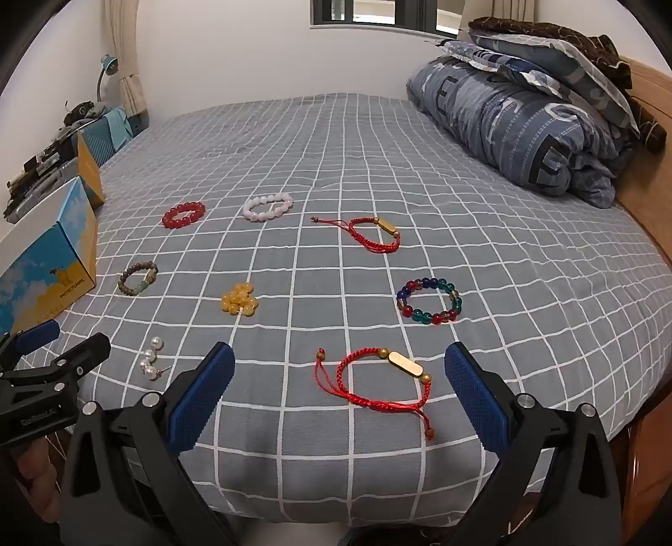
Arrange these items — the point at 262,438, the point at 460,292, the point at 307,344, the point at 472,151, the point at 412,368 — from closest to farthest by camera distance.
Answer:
the point at 262,438 < the point at 412,368 < the point at 307,344 < the point at 460,292 < the point at 472,151

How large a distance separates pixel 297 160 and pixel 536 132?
53.8cm

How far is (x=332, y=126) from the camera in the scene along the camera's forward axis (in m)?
0.79

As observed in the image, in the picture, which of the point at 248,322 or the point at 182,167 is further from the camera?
the point at 182,167

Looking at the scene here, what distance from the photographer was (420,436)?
0.15 meters

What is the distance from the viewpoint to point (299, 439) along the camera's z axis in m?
0.15

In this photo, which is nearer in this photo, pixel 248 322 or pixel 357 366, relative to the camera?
pixel 357 366

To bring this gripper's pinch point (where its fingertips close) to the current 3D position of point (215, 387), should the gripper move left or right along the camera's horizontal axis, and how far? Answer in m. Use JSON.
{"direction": "left", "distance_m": 0.051}

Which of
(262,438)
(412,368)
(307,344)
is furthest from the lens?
(307,344)

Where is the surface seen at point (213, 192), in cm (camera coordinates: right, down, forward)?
(-23.9, -15.1, 42.2)

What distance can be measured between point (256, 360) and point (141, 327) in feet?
0.46

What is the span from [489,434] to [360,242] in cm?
26.0

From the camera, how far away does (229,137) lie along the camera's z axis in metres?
0.75

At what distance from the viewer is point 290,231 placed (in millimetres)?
320

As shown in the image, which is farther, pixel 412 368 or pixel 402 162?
pixel 402 162

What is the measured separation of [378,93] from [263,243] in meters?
1.12

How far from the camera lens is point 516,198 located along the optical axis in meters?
0.41

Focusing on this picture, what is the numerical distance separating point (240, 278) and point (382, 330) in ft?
0.51

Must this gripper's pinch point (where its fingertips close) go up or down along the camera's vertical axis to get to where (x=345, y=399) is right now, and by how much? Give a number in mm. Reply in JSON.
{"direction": "down", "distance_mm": 53}

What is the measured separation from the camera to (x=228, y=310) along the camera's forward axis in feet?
0.75

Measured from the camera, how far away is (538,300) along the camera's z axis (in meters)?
0.23

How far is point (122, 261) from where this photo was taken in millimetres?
278

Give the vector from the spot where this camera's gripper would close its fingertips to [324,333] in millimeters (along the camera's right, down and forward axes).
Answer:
(-16, 14, 86)

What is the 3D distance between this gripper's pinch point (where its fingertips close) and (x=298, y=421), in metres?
0.08

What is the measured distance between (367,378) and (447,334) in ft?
0.28

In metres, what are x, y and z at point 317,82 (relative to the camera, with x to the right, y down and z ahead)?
(-0.117, -0.902, 0.971)

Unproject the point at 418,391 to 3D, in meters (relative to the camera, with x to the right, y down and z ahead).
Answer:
(0.056, 0.087, 0.171)
